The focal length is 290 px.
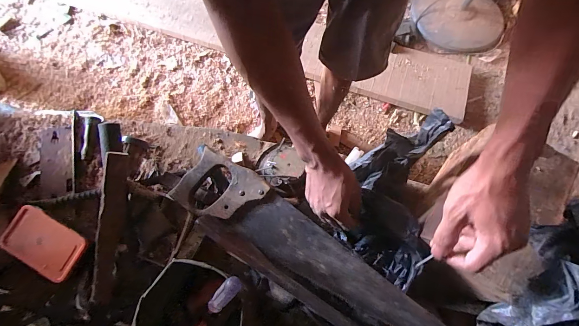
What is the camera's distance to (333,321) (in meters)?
0.476

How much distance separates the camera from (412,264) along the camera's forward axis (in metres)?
0.459

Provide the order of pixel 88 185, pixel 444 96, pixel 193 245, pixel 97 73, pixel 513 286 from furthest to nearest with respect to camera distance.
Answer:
pixel 97 73
pixel 444 96
pixel 88 185
pixel 193 245
pixel 513 286

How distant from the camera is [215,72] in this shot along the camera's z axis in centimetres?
124.8

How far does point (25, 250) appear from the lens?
19.28 inches

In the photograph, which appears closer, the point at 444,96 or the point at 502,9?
the point at 444,96

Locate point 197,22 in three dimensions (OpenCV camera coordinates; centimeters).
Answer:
(-42.3, -64.7, 130.9)

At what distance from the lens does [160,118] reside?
1.153 metres

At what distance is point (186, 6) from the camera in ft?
4.446

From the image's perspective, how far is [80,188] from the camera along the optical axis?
0.607m

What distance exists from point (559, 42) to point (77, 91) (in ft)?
4.974

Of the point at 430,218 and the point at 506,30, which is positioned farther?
the point at 506,30

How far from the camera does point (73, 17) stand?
1402mm

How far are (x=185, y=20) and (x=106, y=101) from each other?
1.662ft

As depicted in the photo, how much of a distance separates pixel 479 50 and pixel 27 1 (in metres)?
2.294

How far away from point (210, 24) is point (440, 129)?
1.216 m

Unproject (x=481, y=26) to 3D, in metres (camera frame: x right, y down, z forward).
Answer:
(0.866, -0.617, 1.317)

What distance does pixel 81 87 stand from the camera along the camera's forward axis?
123.7 cm

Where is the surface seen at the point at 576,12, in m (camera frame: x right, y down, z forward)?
(0.242, -0.127, 0.247)

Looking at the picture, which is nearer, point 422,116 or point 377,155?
point 377,155

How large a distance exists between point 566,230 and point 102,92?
1477mm

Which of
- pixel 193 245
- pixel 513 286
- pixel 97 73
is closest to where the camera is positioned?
pixel 513 286

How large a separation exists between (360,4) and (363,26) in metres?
0.048
